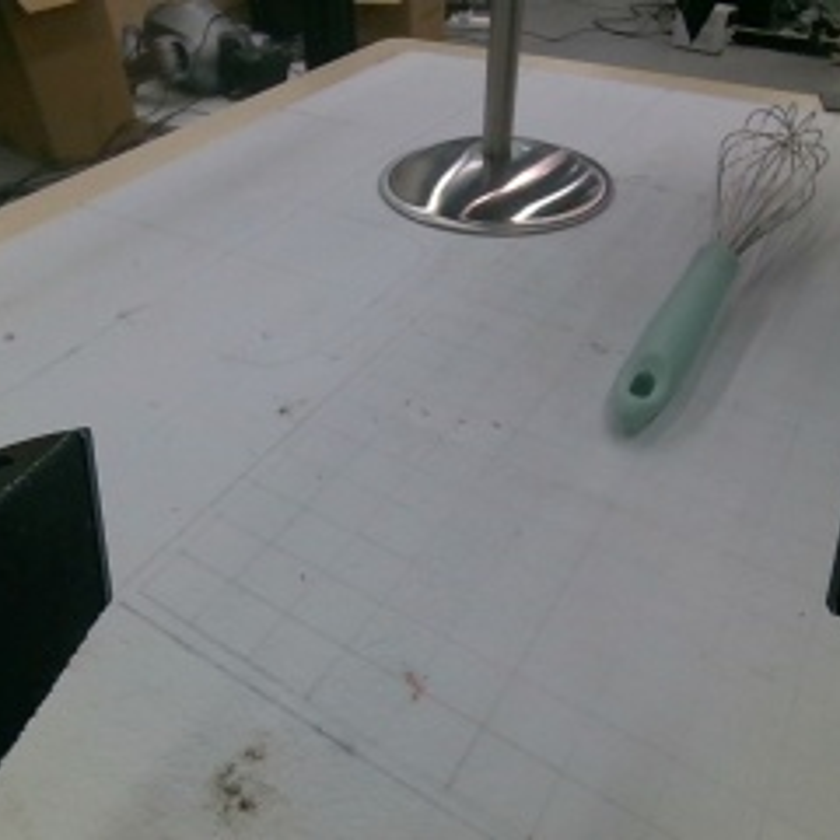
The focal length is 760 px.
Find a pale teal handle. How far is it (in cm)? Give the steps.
Position in the image: (652, 376)
Edge pixels: (649, 322), (697, 351)
Span in the image = sqrt((697 - 649)**2 + (351 - 322)**2) = 56 px
Physical span ~ 2.3 cm
Depth = focal length * physical span / span in the image = 760 * 2.3 / 56 = 31.2 cm
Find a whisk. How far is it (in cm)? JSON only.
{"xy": [771, 155], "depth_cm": 51.9}
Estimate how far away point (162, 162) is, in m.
0.54
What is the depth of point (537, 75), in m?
0.67
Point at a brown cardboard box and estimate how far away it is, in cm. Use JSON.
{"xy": [33, 47], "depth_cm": 191.9}
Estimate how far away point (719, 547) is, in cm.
26.0
